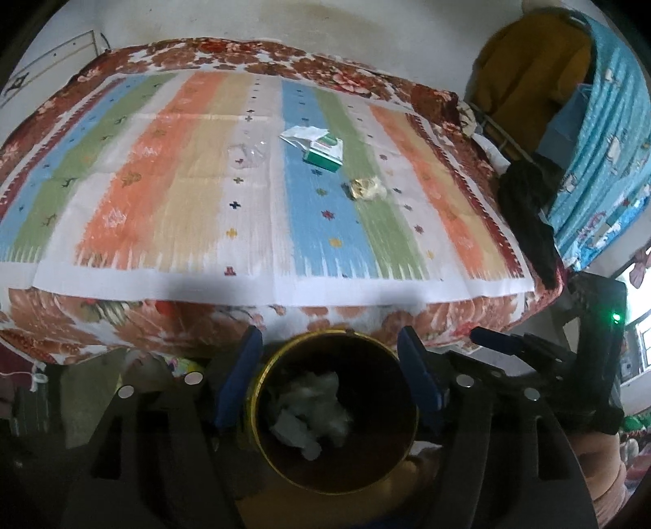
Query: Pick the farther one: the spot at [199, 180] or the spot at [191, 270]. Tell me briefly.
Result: The spot at [199, 180], by depth.
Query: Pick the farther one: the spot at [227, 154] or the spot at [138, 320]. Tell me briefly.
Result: The spot at [227, 154], by depth.
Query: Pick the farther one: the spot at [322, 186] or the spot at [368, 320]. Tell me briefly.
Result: The spot at [322, 186], by depth.
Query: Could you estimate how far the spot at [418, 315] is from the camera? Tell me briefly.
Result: Roughly 386 mm from the viewpoint.
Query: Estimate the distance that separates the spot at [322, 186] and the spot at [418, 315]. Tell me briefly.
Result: Looks like 277 mm.
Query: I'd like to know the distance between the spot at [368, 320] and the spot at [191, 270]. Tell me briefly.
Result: approx 248 mm
